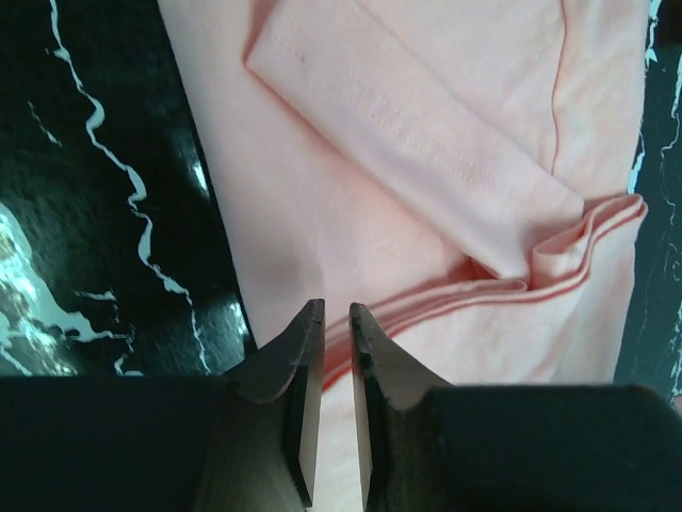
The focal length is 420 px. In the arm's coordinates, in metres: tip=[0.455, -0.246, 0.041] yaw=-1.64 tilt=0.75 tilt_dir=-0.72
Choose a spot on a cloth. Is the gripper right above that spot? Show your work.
Cloth: at (420, 160)
Where the gripper would land: (308, 292)
Offset right in the image ≈ 0.044 m
Offset up in the image ≈ 0.052 m
Image right, in the arm's axes = (cos(yaw), sin(yaw)) = (cos(-1.64), sin(-1.64)) = (-0.069, -0.998)
Image up, in the arm's axes = (-sin(yaw), cos(yaw)) = (0.998, -0.069)
Move = offset right × image right + offset up × image up = 0.044 × (-0.069, -0.998) + 0.052 × (0.998, -0.069) = (0.049, -0.048) m
New position = tip + move = (0.455, -0.246) + (0.049, -0.048) = (0.504, -0.294) m
Length of the move = √(0.049² + (-0.048)²) = 0.069 m
Lined up (within 0.02 m)? 0.069 ≥ 0.02, so no
